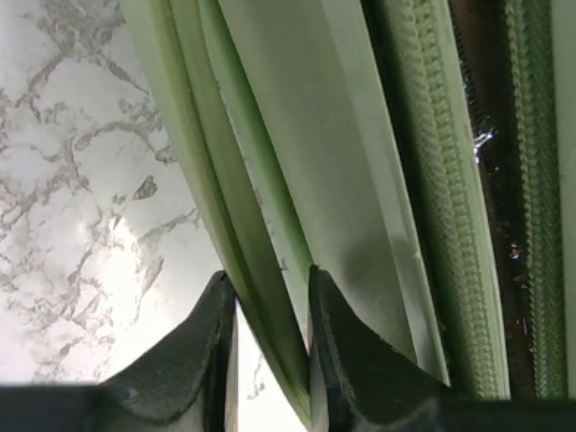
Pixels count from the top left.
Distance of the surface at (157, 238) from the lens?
19.1 centimetres
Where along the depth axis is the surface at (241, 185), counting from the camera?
12.4 centimetres
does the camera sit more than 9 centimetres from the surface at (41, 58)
yes
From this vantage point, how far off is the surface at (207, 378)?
8.8 centimetres
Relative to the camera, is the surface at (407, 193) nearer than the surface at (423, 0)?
no
